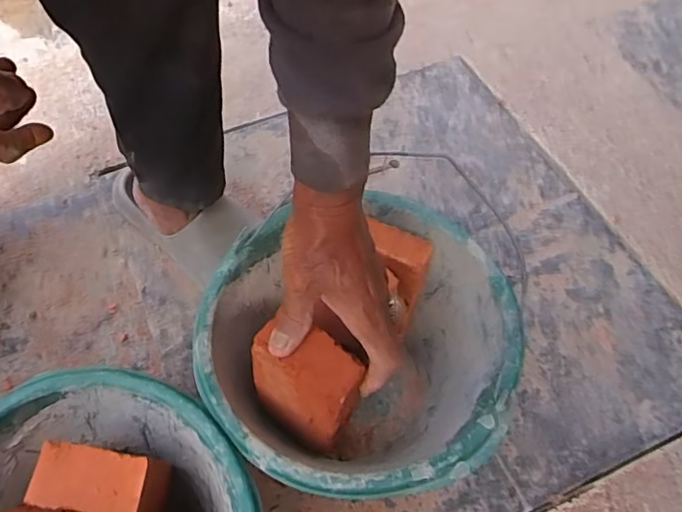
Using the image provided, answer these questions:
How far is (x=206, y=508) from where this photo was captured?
1.595 ft

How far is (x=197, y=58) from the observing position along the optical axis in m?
0.380

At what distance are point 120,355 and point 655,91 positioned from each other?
2.793 ft

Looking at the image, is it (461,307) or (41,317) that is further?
(41,317)

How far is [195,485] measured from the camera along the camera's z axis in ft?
1.609

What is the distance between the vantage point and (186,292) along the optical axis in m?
0.652

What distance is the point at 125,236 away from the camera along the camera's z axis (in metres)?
0.683

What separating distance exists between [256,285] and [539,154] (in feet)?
1.573

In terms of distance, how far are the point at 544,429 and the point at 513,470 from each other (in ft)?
0.193

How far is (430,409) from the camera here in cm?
56.8

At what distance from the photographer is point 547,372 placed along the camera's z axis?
643 mm

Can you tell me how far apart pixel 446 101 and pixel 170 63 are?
56.7 centimetres

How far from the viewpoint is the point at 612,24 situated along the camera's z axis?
956 millimetres

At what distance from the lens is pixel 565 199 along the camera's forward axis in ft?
2.503

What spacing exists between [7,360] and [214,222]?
29.2 cm

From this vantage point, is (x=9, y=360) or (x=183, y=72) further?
(x=9, y=360)

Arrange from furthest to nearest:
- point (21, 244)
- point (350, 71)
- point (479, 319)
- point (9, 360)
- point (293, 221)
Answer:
point (21, 244) → point (9, 360) → point (479, 319) → point (293, 221) → point (350, 71)

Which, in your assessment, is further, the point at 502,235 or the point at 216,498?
the point at 502,235

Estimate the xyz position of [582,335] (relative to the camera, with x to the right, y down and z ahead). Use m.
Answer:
(0.276, 0.092, 0.669)

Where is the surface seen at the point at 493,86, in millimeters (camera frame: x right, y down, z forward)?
(229, -259, 864)

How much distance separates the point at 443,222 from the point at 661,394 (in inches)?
13.24

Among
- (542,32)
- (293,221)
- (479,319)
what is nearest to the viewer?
(293,221)

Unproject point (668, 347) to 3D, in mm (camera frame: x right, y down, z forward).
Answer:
(368, 104, 670)
